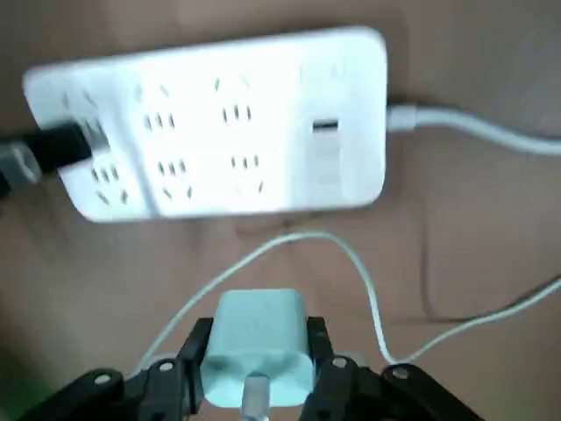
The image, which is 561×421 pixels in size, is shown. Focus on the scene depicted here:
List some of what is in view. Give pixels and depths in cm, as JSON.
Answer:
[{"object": "phone charger", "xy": [256, 346], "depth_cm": 12.2}, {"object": "power strip", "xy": [219, 124], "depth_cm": 17.2}]

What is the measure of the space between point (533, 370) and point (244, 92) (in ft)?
1.029

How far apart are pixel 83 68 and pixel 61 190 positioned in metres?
0.099

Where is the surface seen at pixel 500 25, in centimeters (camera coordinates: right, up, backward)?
(10.9, 9.3, -16.8)

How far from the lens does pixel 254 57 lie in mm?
156

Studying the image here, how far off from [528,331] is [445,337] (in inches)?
2.37

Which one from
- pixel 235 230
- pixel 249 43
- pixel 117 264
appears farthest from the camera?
pixel 117 264

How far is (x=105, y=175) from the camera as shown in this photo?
192 mm

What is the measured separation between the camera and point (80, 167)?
0.191 m

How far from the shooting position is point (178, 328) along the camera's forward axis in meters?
0.283

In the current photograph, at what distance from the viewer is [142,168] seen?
0.188 meters

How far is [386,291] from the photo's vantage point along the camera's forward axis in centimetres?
25.0

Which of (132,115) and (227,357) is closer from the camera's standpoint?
(227,357)

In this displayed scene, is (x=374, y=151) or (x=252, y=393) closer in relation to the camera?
(x=252, y=393)

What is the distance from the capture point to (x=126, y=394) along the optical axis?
0.102 m

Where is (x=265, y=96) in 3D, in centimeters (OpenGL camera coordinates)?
(-0.8, 5.6, -16.4)

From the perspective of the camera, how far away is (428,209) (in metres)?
0.217

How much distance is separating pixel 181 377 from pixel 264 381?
0.101 ft
